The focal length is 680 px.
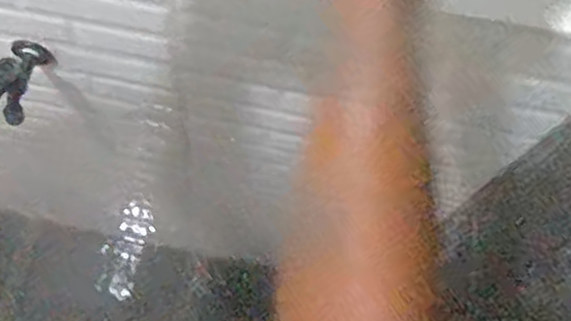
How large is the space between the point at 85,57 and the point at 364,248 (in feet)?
1.183

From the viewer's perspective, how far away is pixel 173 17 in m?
0.621

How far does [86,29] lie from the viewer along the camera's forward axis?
671mm

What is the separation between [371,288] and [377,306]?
0.67 inches

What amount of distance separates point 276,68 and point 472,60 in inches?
7.16

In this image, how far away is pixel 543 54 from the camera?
0.597 m

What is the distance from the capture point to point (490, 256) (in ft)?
2.058

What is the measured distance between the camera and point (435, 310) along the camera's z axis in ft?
2.065

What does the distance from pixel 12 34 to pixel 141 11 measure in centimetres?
18.9

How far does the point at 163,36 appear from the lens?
654mm

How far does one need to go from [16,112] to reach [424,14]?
0.462m

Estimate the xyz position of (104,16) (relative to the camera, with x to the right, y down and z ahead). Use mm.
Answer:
(-178, -141, 641)

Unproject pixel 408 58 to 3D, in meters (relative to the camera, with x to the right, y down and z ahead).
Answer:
(0.113, -0.095, 0.634)

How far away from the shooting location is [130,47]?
68.7 cm

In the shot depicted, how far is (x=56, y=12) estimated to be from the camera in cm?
64.5

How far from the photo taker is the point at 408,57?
2.078 ft

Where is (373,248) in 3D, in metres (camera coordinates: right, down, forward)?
(0.084, 0.085, 0.680)
